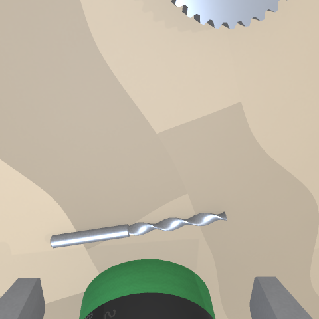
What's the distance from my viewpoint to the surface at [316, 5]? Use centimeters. about 8.7 cm
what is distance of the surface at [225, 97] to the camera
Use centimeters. about 9.7 cm
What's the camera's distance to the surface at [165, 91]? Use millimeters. about 95 mm
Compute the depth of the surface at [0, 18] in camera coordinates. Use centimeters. about 8.5 cm
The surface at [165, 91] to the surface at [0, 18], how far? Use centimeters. about 4.5 cm
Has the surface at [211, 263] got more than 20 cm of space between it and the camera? no
